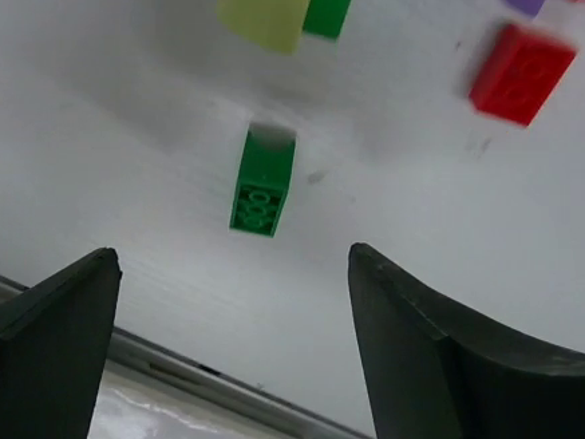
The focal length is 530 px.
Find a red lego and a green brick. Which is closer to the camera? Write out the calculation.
Red lego: pixel (526, 64), depth ≈ 13.6 cm
Green brick: pixel (271, 147), depth ≈ 16.7 cm
Comparison: 13.6 < 16.7
Answer: red lego
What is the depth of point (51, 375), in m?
0.099
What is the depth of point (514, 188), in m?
0.170
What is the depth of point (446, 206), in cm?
17.7
